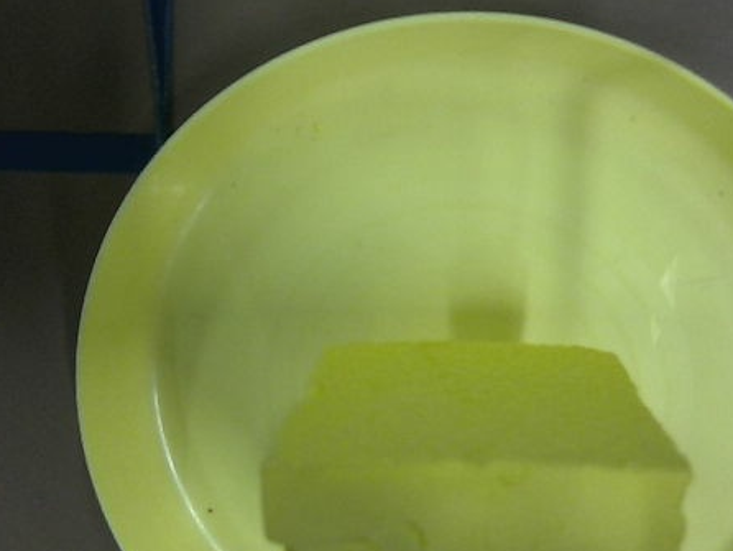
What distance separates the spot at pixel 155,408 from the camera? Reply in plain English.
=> 20.7cm, roughly.
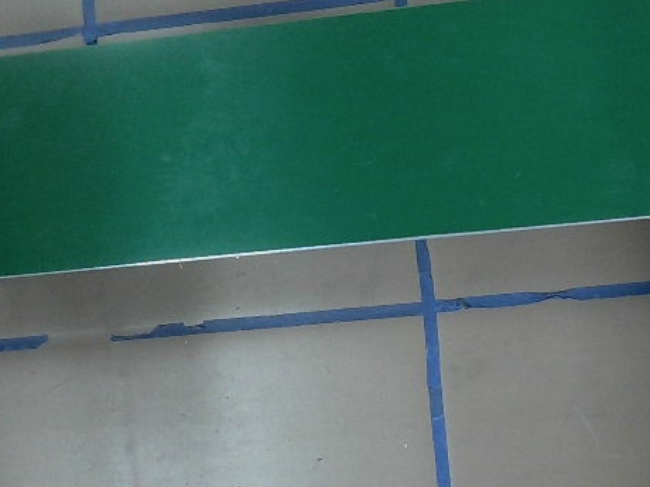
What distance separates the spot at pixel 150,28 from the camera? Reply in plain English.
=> 53.2cm, roughly.
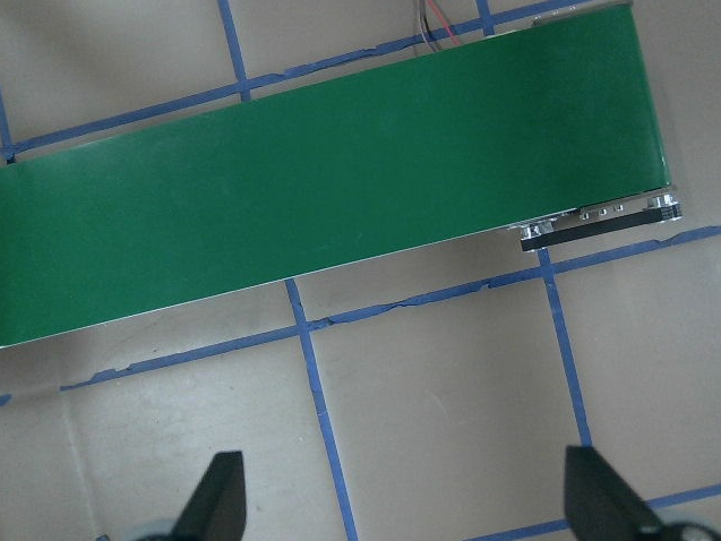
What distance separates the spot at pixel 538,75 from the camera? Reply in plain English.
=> 42.2cm, roughly.
